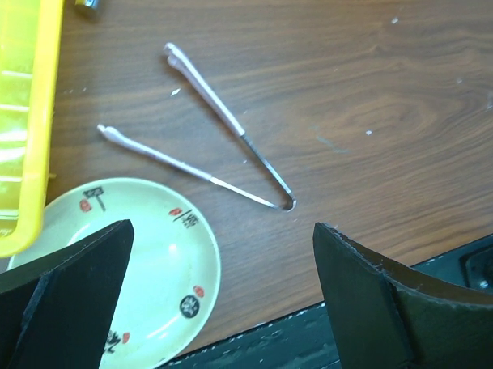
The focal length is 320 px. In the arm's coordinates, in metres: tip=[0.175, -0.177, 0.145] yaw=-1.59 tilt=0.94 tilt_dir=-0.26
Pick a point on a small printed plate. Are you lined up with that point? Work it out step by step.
Small printed plate: at (170, 290)
Where the gripper would land if it went straight down: (182, 215)
Error right in the picture ~ -0.008 m
Error up in the picture ~ -0.063 m
Picture right, in the arm's axes = (cos(yaw), sin(yaw)) = (cos(-1.59), sin(-1.59)) = (-0.019, -1.000)
Picture up, in the arm's axes = (-sin(yaw), cos(yaw)) = (1.000, -0.019)
Move = error right * picture right + error up * picture up = -0.008 * (-0.019, -1.000) + (-0.063) * (1.000, -0.019) = (-0.063, 0.009) m
Goal = tip + move = (0.175, -0.177) + (-0.063, 0.009) = (0.112, -0.168) m
Length of the move = sqrt((-0.063)**2 + 0.009**2) = 0.064 m
Lined up (within 0.02 m)? 0.064 >= 0.02, so no
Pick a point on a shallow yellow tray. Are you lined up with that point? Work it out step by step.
Shallow yellow tray: at (17, 12)
Where the gripper would land if it went straight down: (182, 215)
Error right in the picture ~ -0.125 m
Error up in the picture ~ 0.155 m
Picture right, in the arm's axes = (cos(yaw), sin(yaw)) = (cos(-1.59), sin(-1.59)) = (-0.019, -1.000)
Picture up, in the arm's axes = (-sin(yaw), cos(yaw)) = (1.000, -0.019)
Move = error right * picture right + error up * picture up = -0.125 * (-0.019, -1.000) + 0.155 * (1.000, -0.019) = (0.157, 0.122) m
Goal = tip + move = (0.175, -0.177) + (0.157, 0.122) = (0.332, -0.055) m
Length of the move = sqrt(0.157**2 + 0.122**2) = 0.199 m
Lined up (within 0.02 m)? 0.199 >= 0.02, so no
